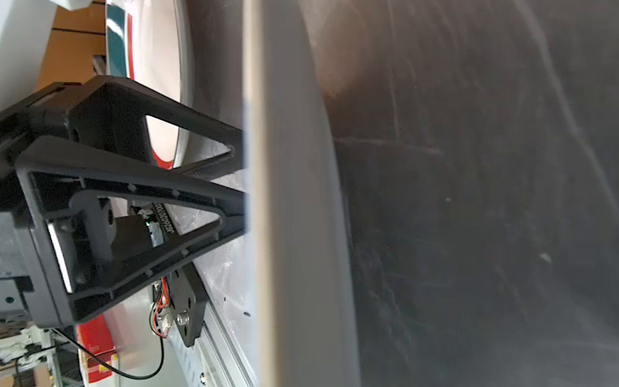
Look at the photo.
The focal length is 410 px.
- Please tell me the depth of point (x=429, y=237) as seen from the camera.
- Approximately 0.151 metres.
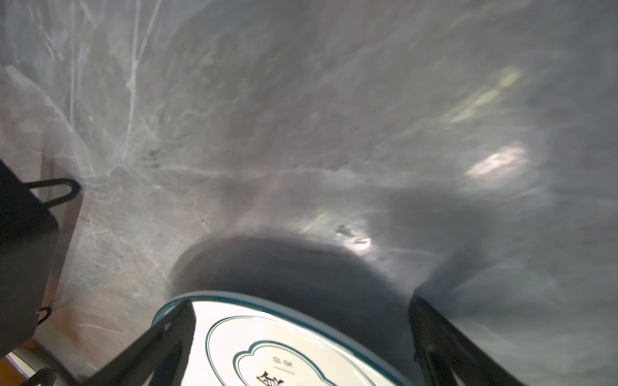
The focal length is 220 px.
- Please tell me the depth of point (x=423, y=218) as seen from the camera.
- Approximately 0.083 metres.
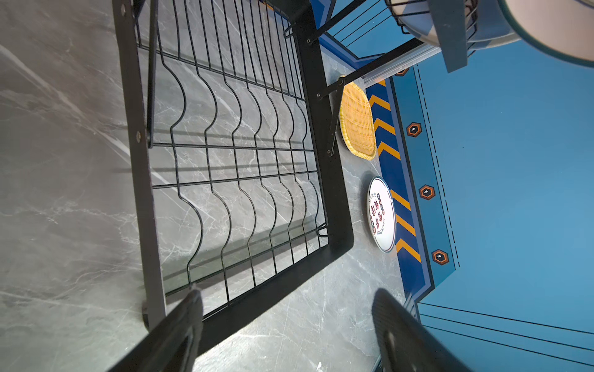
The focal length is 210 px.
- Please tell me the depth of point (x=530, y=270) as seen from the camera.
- Approximately 0.538 metres.
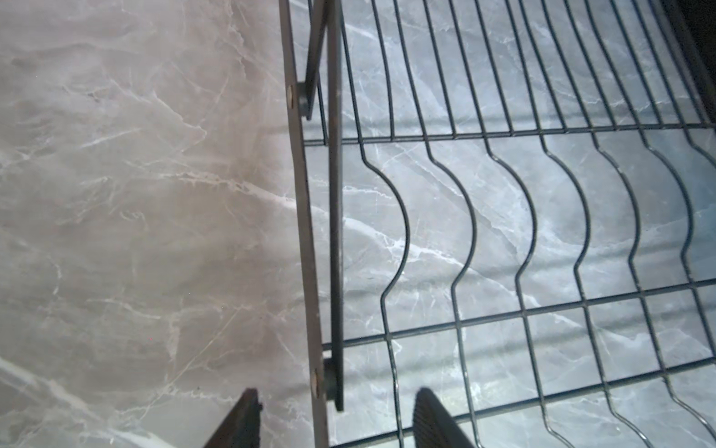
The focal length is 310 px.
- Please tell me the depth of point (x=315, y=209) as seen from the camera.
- Approximately 0.169 metres.
